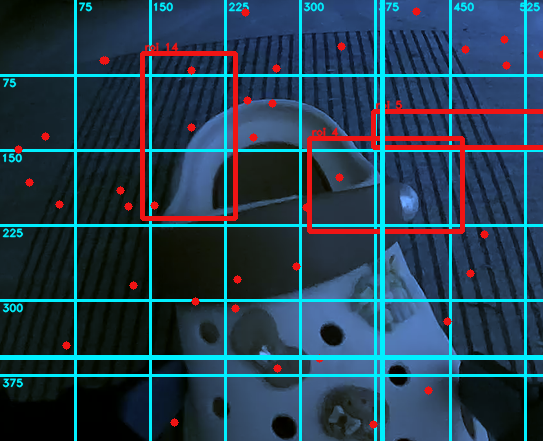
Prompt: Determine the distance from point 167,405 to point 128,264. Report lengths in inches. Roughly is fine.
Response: 5

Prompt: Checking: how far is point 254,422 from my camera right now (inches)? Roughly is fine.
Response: 4

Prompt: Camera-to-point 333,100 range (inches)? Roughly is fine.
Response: 12

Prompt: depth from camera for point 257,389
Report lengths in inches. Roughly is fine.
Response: 5

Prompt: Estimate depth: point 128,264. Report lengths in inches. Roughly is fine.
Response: 9

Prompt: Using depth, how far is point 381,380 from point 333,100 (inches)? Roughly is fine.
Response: 9

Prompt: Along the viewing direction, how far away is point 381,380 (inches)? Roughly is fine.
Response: 5

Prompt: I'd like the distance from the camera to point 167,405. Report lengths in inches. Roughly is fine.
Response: 4

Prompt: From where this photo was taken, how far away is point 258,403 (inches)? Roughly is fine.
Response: 5

